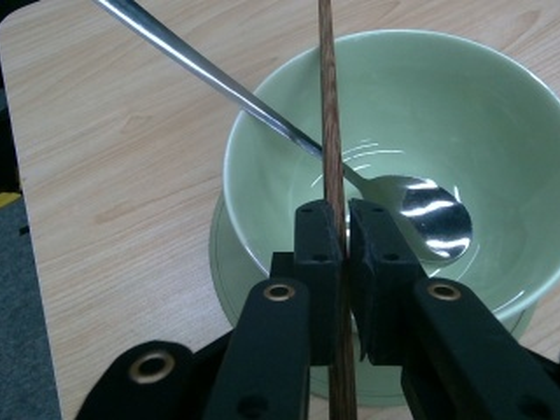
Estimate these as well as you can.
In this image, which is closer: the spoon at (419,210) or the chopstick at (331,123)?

Between the spoon at (419,210) and the chopstick at (331,123), the one more in the foreground is the chopstick.

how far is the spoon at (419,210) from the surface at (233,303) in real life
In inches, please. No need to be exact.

Measured point to point, the surface at (233,303) and the spoon at (419,210) are 4 in apart.

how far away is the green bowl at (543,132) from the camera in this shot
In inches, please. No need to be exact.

The green bowl at (543,132) sits 5 in from the camera.

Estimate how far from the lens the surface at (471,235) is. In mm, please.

The estimated depth of the surface at (471,235) from the camera is 160 mm.

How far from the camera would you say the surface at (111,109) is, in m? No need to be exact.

From the lens, the surface at (111,109) is about 0.26 m away.

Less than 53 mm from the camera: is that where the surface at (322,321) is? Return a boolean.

False

